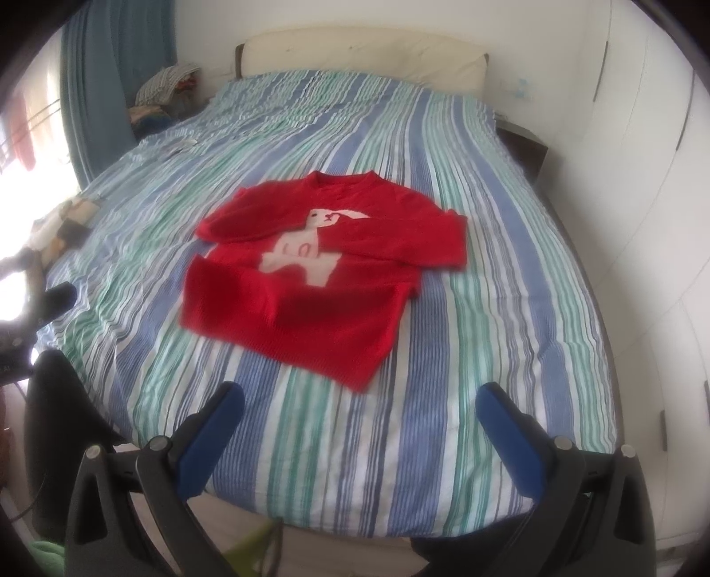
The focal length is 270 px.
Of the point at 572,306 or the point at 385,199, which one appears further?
the point at 385,199

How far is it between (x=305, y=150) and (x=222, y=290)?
530 mm

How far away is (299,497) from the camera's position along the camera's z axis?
227 mm

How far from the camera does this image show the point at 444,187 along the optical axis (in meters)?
0.548

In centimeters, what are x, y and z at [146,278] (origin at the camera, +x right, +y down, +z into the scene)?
(-36.7, -4.8, 37.0)

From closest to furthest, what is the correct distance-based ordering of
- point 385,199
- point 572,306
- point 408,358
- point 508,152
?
1. point 408,358
2. point 572,306
3. point 385,199
4. point 508,152

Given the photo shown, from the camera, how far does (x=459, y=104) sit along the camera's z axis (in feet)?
3.512

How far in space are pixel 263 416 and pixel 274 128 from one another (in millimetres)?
997

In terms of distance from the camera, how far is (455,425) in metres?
0.267

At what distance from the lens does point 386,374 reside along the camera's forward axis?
298 millimetres

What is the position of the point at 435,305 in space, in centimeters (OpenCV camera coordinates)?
(10.7, 0.0, 36.3)

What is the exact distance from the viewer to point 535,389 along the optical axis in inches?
11.35

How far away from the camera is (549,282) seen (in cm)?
38.8

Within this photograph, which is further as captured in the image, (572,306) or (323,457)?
(572,306)

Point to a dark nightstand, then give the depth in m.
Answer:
(522, 147), 1.152 m

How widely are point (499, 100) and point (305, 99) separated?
1232 mm

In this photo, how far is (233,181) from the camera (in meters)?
0.558

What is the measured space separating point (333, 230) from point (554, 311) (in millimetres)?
388
